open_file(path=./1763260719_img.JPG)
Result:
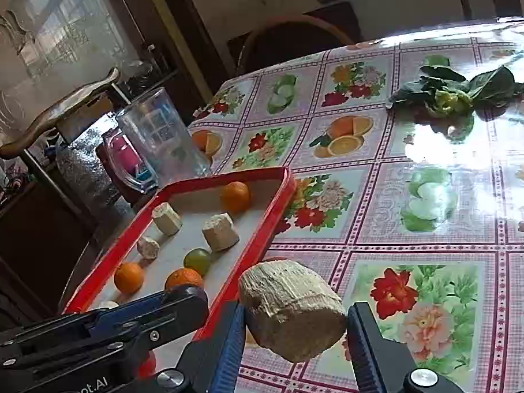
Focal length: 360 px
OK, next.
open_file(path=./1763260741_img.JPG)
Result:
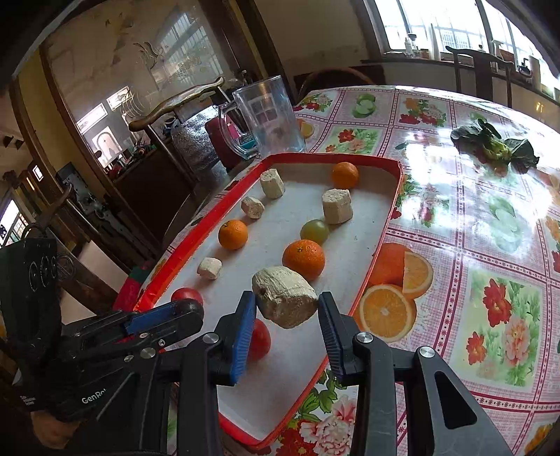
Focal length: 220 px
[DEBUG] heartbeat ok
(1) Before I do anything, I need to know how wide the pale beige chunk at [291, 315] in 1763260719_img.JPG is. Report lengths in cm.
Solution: 3.1 centimeters
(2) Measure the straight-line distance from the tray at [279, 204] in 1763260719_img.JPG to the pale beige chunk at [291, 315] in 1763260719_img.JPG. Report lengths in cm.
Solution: 22.9 centimeters
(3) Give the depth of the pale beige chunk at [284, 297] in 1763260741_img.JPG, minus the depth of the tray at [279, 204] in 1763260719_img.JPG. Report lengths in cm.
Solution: -22.4 centimeters
